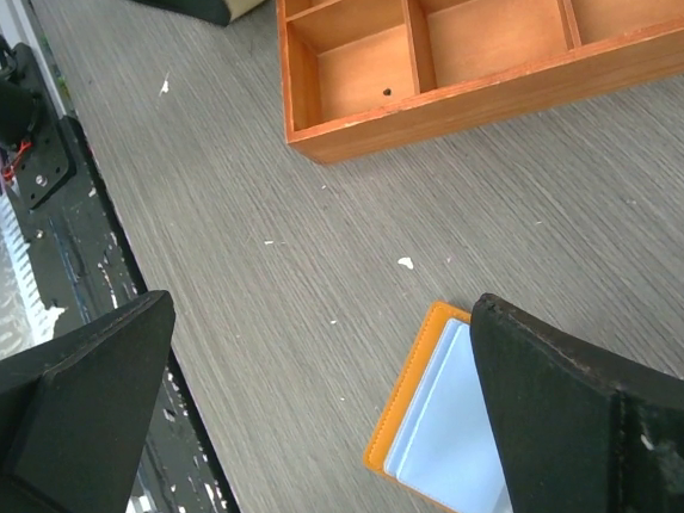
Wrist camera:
If this photo were flipped top-to-bottom, on which side of centre would the orange grid tray at pixel [544, 74] be: left or right? right
In the camera's view, would moving the gripper a little to the right bring it sideways nearer to the open orange wallet? yes
The orange grid tray at pixel [544, 74] would end up on which side, left or right, if the picture were turned through 360°? right
